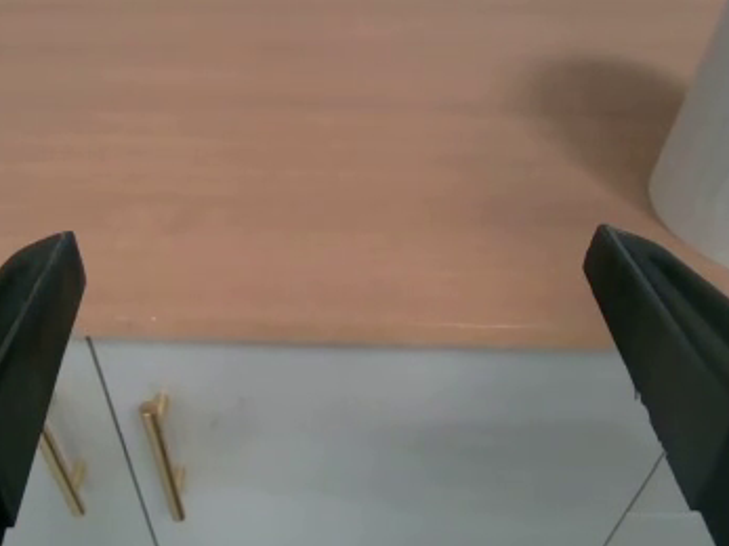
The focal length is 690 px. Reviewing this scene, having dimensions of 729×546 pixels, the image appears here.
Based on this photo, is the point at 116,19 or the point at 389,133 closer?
the point at 389,133

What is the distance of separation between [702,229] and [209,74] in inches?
16.46

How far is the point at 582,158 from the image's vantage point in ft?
1.774

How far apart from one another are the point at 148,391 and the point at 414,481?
222mm

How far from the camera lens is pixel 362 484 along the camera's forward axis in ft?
1.766

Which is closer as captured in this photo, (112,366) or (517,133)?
(112,366)

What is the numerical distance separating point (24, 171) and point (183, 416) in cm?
21.6

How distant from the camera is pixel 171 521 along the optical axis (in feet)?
1.891

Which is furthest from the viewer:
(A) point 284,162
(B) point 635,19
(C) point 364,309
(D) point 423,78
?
(B) point 635,19

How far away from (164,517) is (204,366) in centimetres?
22.9

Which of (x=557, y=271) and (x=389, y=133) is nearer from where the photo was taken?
(x=557, y=271)

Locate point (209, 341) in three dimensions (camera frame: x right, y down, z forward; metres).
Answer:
(-0.093, 0.041, 0.401)

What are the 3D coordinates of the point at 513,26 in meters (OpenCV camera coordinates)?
(0.154, -0.258, 0.741)

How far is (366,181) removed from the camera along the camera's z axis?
49.8 centimetres

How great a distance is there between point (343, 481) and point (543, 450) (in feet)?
0.494

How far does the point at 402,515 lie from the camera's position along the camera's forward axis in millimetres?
580

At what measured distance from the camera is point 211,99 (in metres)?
0.582

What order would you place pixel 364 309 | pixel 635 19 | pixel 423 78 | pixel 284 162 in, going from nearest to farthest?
pixel 364 309 → pixel 284 162 → pixel 423 78 → pixel 635 19

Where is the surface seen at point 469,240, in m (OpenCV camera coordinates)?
(0.066, -0.021, 0.453)

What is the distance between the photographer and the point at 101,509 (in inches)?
21.93

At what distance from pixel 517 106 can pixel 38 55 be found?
0.448 meters

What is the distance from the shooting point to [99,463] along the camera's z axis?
1.648ft

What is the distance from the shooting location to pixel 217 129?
54.2 cm
